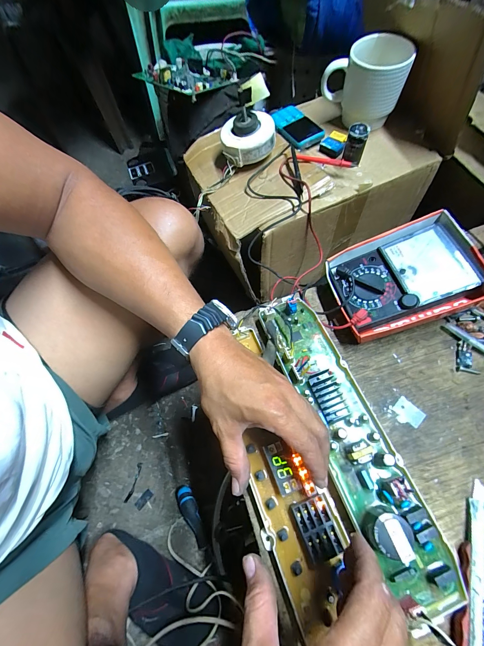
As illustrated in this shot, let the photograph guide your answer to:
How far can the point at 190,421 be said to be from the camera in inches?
25.23

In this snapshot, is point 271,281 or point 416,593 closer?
point 416,593

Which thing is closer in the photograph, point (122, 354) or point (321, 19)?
point (122, 354)

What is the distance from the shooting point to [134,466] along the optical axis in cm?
60.6

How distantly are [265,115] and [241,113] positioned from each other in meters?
0.052

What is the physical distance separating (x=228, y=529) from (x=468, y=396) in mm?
417

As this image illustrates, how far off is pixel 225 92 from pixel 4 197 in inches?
21.34

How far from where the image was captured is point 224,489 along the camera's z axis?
0.505 m

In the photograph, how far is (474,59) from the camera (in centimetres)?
34.6

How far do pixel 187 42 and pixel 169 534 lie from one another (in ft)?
3.520

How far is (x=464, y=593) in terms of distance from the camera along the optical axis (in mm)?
237

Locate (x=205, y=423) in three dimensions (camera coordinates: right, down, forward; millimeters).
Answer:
(-84, 235, 635)

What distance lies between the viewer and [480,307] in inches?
14.56

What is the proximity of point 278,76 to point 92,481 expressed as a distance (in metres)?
1.000

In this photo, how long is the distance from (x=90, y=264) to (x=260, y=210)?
26.1 cm

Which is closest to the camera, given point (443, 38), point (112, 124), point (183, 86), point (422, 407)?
point (422, 407)

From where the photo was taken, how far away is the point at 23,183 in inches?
9.34

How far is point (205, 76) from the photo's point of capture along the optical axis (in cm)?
58.9

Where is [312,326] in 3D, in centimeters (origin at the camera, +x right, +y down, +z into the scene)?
(9.6, 0.5, 37.0)

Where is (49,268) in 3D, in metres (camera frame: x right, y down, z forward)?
(-0.249, -0.071, 0.353)

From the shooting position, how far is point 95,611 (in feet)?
1.184

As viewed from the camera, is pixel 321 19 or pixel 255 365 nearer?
pixel 255 365

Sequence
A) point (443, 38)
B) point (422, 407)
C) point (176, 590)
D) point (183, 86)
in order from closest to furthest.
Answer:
point (422, 407), point (443, 38), point (176, 590), point (183, 86)
